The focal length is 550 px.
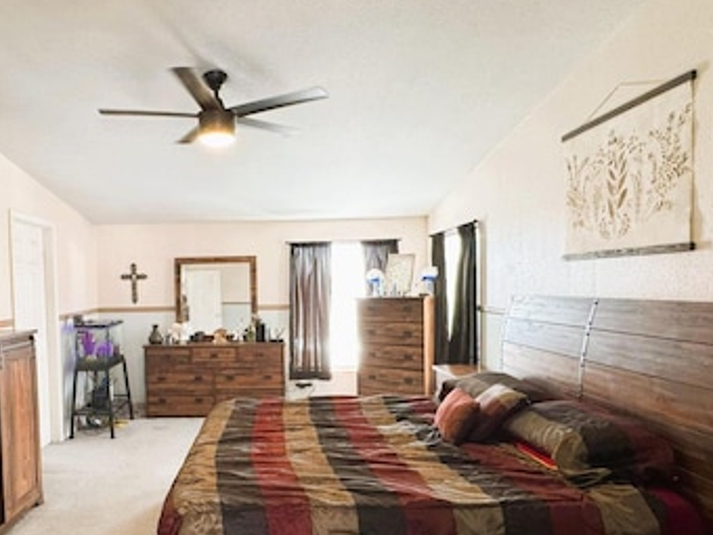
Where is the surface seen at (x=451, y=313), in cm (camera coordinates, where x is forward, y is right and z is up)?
(533, 81, -45)

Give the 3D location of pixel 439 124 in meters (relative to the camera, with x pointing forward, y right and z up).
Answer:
(4.08, 0.51, 0.96)

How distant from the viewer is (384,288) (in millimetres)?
6272

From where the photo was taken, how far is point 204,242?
635cm

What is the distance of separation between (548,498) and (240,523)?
110cm

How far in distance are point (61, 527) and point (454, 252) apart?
3.93 m

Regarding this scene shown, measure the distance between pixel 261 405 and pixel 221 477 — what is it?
1317mm

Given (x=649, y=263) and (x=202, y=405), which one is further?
(x=202, y=405)

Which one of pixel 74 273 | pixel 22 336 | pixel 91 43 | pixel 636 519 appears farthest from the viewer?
pixel 74 273

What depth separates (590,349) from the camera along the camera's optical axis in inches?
118

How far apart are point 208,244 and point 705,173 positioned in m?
4.96

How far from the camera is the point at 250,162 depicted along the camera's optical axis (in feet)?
15.1

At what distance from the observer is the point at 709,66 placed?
2435mm

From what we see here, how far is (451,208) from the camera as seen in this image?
5733 mm

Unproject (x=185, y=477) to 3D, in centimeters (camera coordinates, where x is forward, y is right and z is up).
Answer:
(208, -69, -85)

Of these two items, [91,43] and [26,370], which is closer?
[91,43]

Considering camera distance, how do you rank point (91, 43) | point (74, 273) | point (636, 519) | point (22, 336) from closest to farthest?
point (636, 519), point (91, 43), point (22, 336), point (74, 273)

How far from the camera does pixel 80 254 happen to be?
560 cm

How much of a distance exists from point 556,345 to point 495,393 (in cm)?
62

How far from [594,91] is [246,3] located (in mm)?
1814

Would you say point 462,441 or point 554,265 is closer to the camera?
point 462,441

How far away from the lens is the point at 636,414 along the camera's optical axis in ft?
8.60

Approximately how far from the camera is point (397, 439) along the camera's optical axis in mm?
2812
